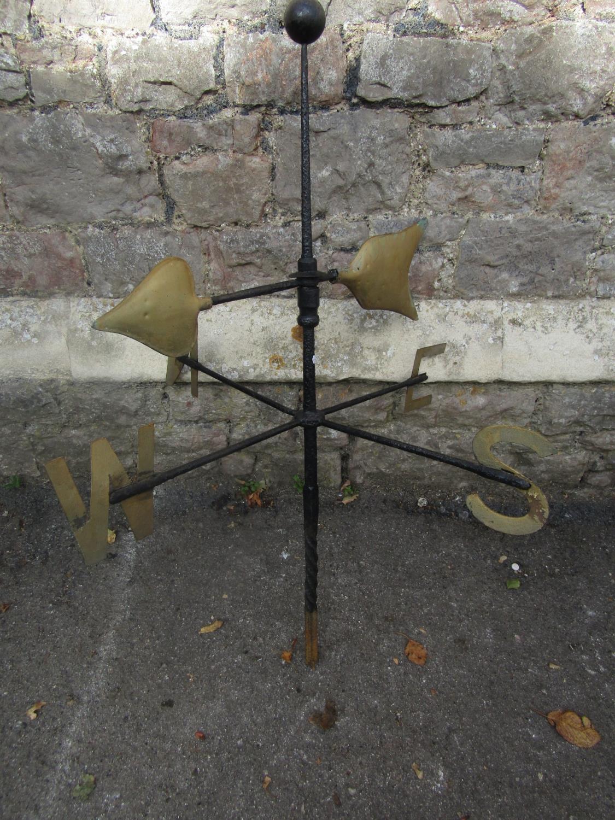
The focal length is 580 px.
> how long is the thing, the rusted rod tip
4.8 inches
> the fallen leaf near (574,728) how wide
2.3 inches
> Length of the fallen leaf near (574,728)?
4.4 inches
> How wide is the rusted rod tip where the fingers would close on it?
1.0 inches
> between the stone block near (346,162) and the iron rod near (434,456) which is further from camera
The stone block
